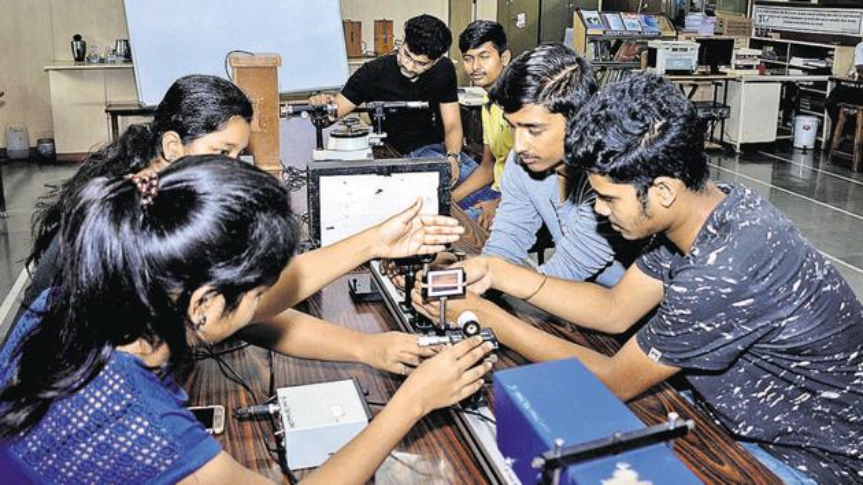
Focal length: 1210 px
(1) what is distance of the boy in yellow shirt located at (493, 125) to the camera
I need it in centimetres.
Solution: 434.9 centimetres
